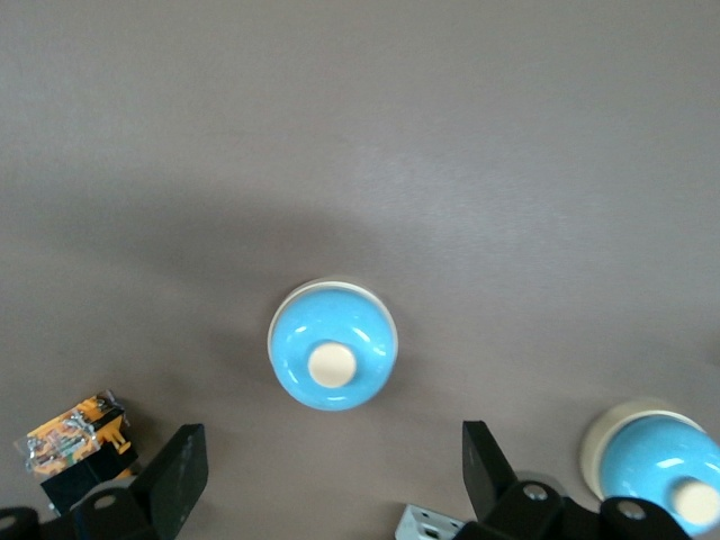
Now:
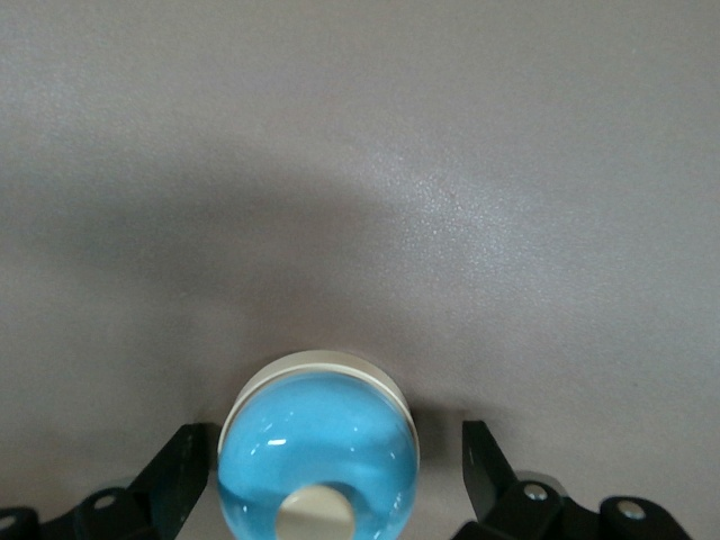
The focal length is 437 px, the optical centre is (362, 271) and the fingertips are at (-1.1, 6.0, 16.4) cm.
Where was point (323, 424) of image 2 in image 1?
[332, 314]
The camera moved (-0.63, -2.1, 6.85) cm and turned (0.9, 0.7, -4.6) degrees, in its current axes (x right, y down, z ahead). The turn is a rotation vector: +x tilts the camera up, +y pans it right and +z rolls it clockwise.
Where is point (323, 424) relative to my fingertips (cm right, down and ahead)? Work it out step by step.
Same point in image 1: (332, 314)
Lens distortion: small
With the camera's turn undone = (332, 314) rotated by (-0.9, -0.7, 4.6) degrees = (323, 318)
Disparity in y = 318 - 424 = -106 px
Pixels from centre = 318 - 271 = 47 px
Depth = (focal length * move down - pixels from centre * move ahead) / disparity = (437 * (-2.1) - 47 * 6.85) / (-106) = (-917.7 - 321.95) / (-106) = -1239.65 / (-106) = 11.7 cm
Right of the camera = (x - centre x) * depth / focal length = (323 - 362) * 11.7 / 437 = -1.0 cm
Down from the camera = (y - centre y) * depth / focal length = (424 - 271) * 11.7 / 437 = 4.1 cm
Offset = (right, down, depth) - fingertips = (-1.0, 4.1, 11.7) - (-1.1, 6.0, 16.4) = (0.1, -1.9, -4.7) cm
Between the fingers? no
